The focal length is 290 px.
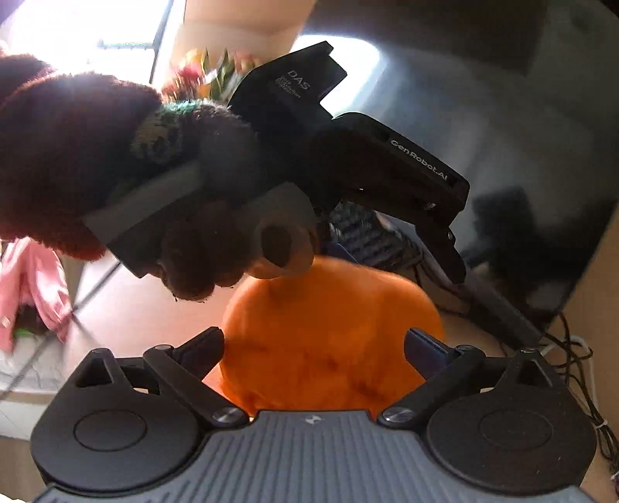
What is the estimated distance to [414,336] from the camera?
116mm

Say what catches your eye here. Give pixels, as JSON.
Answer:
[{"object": "rounded orange garment", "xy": [333, 320]}]

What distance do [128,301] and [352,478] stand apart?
26.9 cm

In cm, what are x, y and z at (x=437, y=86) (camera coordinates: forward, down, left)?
(28.7, -21.9, -15.6)

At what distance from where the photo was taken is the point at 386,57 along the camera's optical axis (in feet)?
1.146

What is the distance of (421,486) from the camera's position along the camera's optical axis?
37mm

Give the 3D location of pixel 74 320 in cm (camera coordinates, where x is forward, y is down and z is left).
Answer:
(19.6, 5.0, 21.1)

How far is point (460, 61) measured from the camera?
0.832 ft

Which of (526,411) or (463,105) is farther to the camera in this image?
(463,105)

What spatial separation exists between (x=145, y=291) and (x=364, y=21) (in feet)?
1.776

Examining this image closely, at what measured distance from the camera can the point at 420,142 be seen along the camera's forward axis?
1.027 feet

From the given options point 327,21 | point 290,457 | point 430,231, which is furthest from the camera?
point 327,21

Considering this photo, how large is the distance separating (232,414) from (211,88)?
1.136 m

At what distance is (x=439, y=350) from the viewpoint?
0.098 m

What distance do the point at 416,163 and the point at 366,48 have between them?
40.0cm

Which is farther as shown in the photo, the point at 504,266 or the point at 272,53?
the point at 272,53

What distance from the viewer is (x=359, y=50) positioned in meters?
0.392

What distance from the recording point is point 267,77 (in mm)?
124
